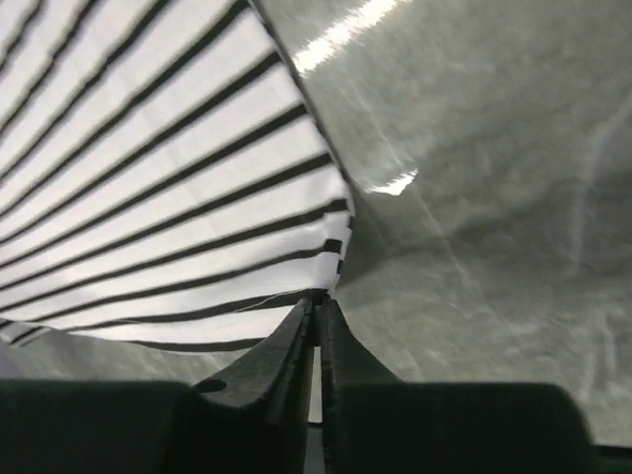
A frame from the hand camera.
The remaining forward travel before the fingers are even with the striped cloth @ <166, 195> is 0.08 m.
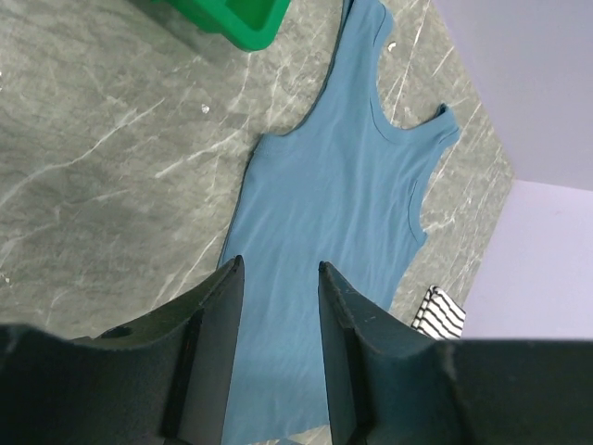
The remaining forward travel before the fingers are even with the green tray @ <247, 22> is 0.18 m.
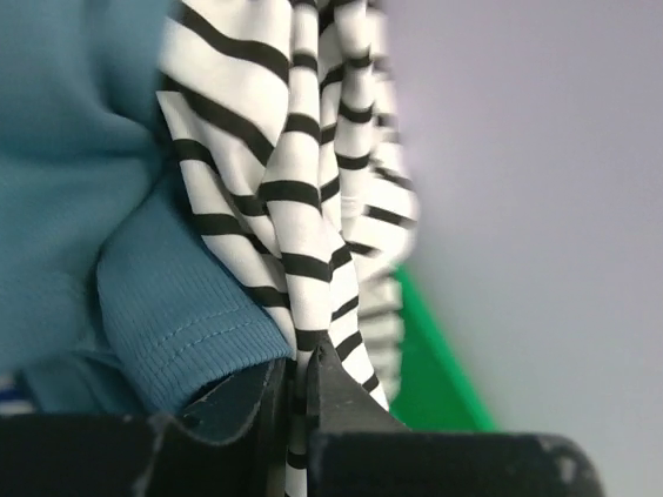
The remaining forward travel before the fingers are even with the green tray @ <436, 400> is 0.04 m.
